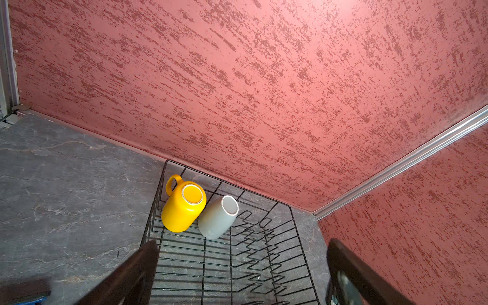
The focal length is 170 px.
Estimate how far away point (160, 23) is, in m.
0.342
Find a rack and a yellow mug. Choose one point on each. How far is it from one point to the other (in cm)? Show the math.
Rack: at (248, 268), depth ≈ 50.1 cm
Yellow mug: at (187, 200), depth ≈ 37.5 cm
Offset in the image plane ≈ 25.9 cm
Depth offset = 50.1 - 37.5 = 12.6 cm
Total distance = sqrt(offset in the image plane^2 + depth offset^2) = sqrt(25.9^2 + 12.6^2) = 28.8 cm
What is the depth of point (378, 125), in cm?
57.5
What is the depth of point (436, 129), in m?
0.622
